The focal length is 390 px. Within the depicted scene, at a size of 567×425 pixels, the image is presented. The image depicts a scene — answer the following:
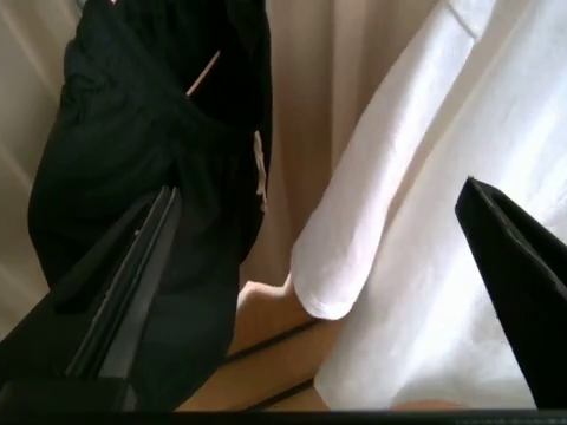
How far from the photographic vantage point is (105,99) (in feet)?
0.922

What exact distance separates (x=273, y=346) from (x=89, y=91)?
41.13 inches

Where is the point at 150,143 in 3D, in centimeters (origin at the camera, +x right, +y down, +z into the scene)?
(-10.7, -5.6, 31.1)

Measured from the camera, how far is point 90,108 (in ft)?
0.906

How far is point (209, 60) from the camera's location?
15.76 inches

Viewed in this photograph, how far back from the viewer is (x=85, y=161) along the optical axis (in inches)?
11.01

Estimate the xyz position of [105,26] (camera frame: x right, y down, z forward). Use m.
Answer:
(-0.128, -0.134, 0.275)

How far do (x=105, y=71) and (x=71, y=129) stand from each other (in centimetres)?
4.9

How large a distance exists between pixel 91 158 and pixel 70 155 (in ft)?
0.046

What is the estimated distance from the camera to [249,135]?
0.382 metres

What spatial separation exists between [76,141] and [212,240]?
16.8 cm

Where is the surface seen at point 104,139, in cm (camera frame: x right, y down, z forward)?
(-13.2, -5.4, 28.4)

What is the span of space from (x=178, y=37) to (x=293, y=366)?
1.004 m

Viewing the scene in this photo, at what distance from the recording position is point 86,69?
0.273 metres

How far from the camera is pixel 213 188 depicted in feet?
1.236

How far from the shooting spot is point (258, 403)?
3.522 feet

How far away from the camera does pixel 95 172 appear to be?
0.938ft
